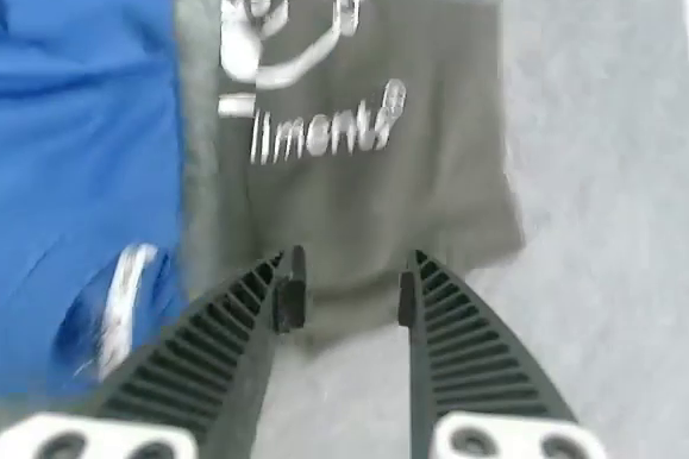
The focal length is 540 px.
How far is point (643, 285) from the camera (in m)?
0.38
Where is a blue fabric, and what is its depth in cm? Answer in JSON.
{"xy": [66, 129], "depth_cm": 23.2}
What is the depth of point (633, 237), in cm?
37.5
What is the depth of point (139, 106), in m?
0.24
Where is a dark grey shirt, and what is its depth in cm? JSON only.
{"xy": [362, 140], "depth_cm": 27.1}
